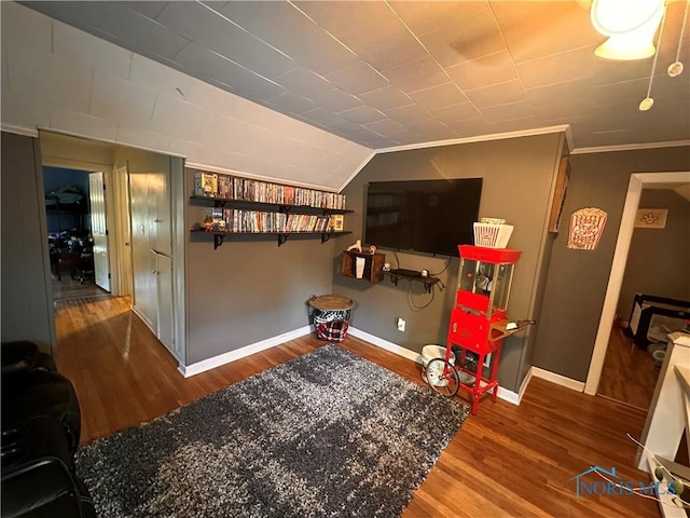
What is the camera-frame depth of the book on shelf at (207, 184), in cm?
227.0
